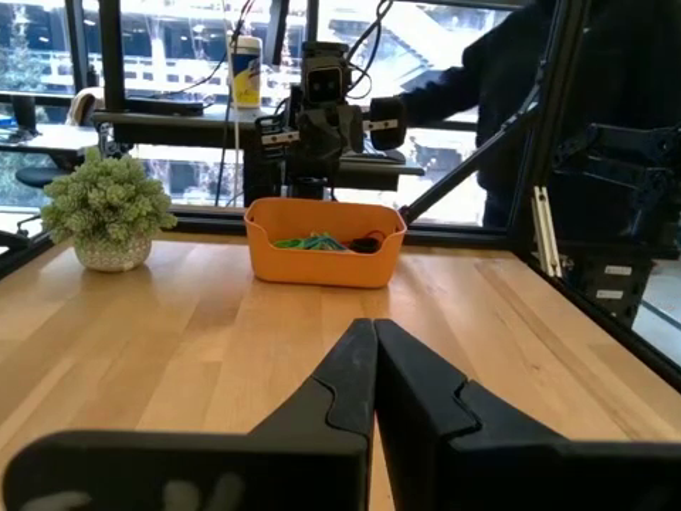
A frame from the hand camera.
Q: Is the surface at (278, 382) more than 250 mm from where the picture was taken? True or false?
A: True.
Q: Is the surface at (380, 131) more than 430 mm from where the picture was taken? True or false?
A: True.
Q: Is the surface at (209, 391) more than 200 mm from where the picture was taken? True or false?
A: True.
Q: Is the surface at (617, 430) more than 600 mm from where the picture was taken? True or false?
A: False.
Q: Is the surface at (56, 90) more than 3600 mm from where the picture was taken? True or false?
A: False.
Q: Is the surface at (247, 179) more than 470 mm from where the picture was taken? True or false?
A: True.
